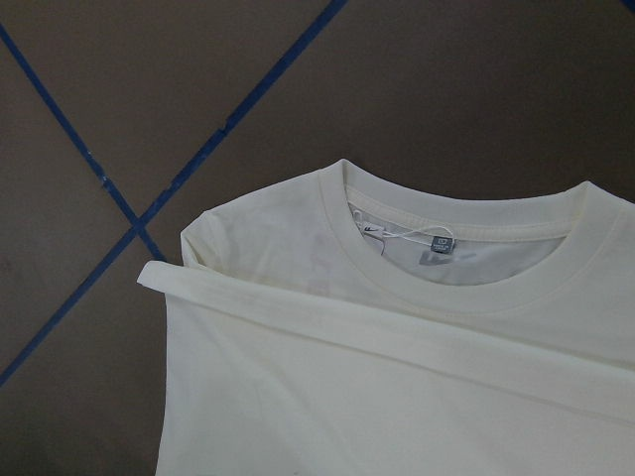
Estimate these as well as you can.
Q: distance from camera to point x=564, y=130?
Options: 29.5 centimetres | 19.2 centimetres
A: 29.5 centimetres
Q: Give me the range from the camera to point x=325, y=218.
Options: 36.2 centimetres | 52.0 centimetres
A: 36.2 centimetres
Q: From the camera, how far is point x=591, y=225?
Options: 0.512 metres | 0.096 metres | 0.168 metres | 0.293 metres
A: 0.293 metres
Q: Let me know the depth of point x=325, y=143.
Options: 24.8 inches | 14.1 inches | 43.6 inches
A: 14.1 inches
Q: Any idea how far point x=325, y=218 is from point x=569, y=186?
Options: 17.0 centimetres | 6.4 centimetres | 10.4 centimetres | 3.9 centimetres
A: 17.0 centimetres
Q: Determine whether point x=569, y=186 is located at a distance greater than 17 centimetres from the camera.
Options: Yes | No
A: Yes
